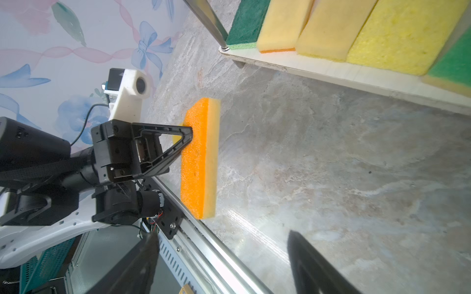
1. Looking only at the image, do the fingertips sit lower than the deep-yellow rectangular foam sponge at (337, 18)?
yes
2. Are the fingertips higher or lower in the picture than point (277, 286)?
higher
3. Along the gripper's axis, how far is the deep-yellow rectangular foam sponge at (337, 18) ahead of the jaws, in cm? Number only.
20.4
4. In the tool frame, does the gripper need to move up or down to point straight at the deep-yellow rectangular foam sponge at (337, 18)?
up
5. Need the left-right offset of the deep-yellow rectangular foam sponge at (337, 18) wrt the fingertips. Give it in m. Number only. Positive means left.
-0.156
